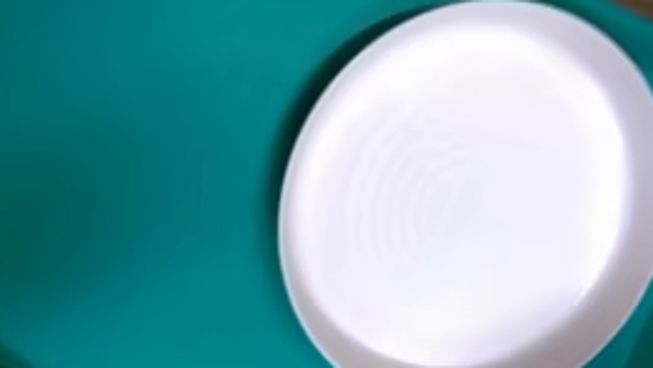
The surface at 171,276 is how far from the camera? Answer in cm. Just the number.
35.8
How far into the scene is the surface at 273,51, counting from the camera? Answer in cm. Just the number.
35.5
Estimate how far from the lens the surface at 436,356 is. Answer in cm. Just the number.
40.1
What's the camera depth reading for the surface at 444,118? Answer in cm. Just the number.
37.9
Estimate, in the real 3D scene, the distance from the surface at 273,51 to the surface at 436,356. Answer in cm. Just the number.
16.6
